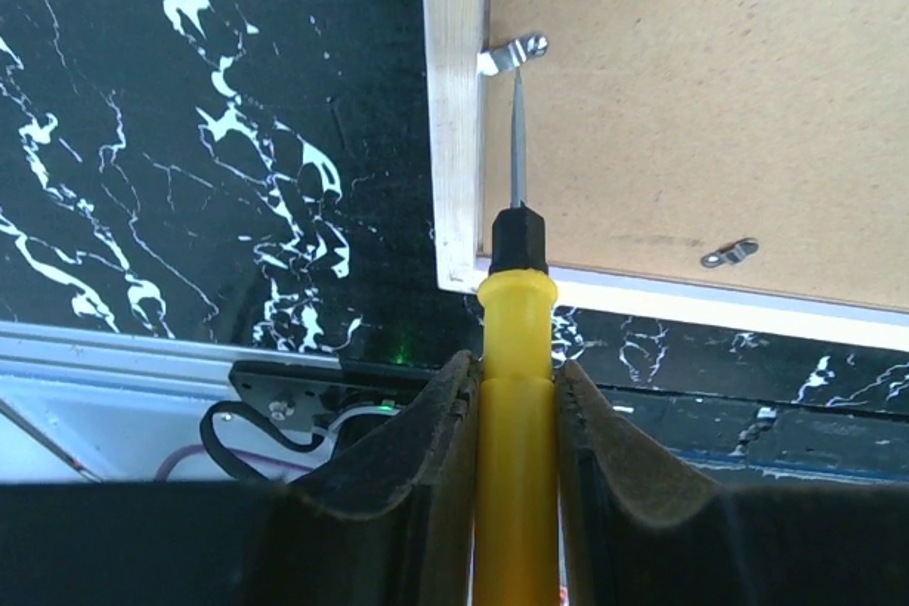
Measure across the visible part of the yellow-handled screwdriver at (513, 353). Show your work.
Actual size ≈ 1.3 cm
Opposite edges: (484, 353), (550, 353)
Apparent size = 550 - 484 = 66 px
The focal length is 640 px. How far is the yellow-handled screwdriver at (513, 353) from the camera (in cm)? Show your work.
Distance from the camera = focal length × actual size / apparent size = 640 × 1.3 / 66 = 12.6 cm
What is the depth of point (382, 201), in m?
0.262
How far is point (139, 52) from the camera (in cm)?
22.0
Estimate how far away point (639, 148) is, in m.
0.216
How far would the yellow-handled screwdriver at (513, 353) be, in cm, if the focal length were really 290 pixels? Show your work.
Distance from the camera = focal length × actual size / apparent size = 290 × 1.3 / 66 = 5.7 cm
